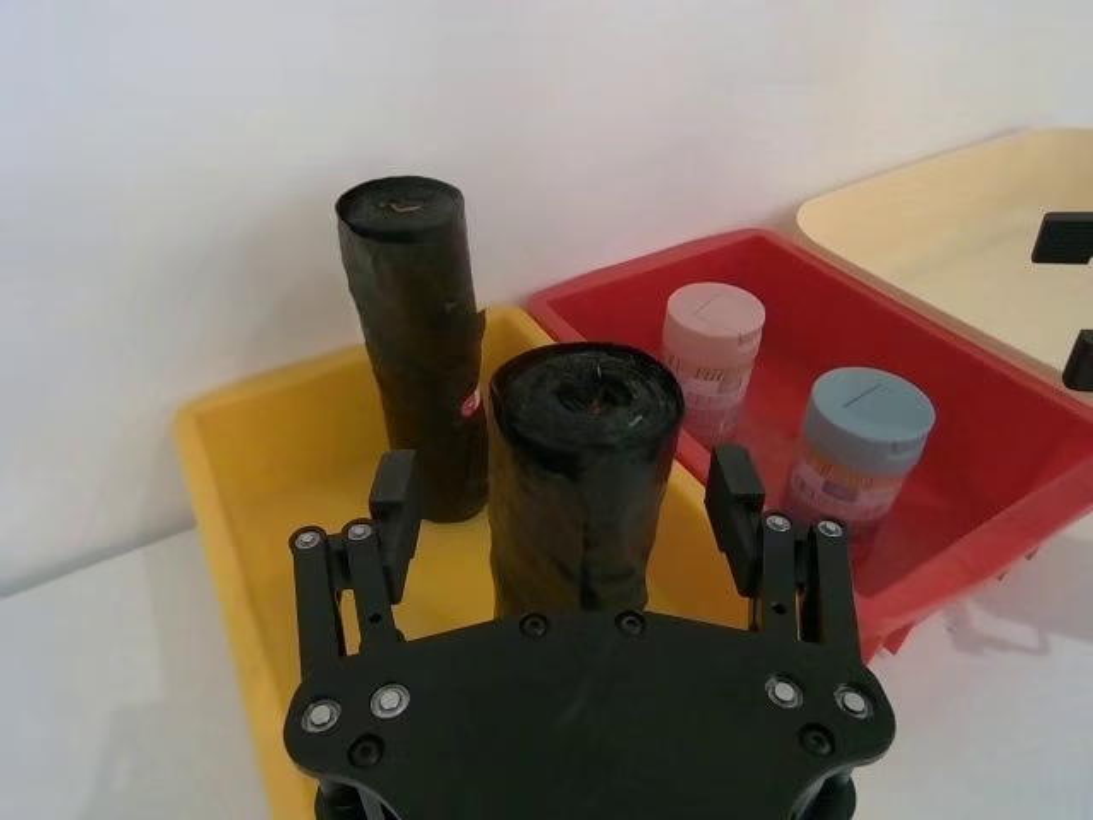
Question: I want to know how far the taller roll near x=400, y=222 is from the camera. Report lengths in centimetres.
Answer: 23.4

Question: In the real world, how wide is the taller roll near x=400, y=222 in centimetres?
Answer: 4.4

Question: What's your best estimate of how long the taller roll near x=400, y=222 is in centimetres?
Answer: 15.4

